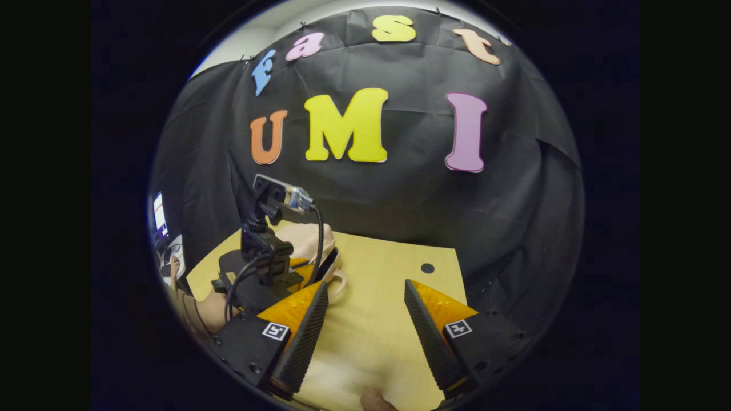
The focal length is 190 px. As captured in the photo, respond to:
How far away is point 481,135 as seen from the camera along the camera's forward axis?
51.2 centimetres

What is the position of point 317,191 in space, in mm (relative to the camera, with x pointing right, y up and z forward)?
(-193, 157, 794)

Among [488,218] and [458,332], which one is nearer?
[458,332]

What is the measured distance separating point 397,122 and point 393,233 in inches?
20.05

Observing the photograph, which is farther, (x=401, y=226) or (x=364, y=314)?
(x=401, y=226)

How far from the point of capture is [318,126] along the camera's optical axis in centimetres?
66.0

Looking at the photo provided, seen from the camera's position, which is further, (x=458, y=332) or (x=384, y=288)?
(x=384, y=288)

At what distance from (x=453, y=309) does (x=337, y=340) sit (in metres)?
0.442

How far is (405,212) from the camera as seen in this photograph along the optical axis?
0.734 metres

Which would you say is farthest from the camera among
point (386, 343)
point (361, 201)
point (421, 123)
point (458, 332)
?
point (361, 201)

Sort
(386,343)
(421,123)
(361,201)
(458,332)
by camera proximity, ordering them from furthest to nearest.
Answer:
(361,201), (421,123), (386,343), (458,332)

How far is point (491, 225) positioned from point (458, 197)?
21.9cm

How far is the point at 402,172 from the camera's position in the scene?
65.7cm

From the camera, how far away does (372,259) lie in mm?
716

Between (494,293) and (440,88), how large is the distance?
46.56 inches

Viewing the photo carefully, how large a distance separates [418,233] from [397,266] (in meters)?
0.193

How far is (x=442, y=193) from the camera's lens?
2.159ft

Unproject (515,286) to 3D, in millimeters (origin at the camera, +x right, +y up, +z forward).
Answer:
(806, -380, 677)

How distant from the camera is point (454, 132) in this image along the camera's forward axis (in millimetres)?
539

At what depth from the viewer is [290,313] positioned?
99 millimetres

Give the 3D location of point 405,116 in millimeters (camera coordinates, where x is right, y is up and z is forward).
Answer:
(157, 438, 565)

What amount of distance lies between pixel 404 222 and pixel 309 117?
2.145 feet

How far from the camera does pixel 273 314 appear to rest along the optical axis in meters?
0.093
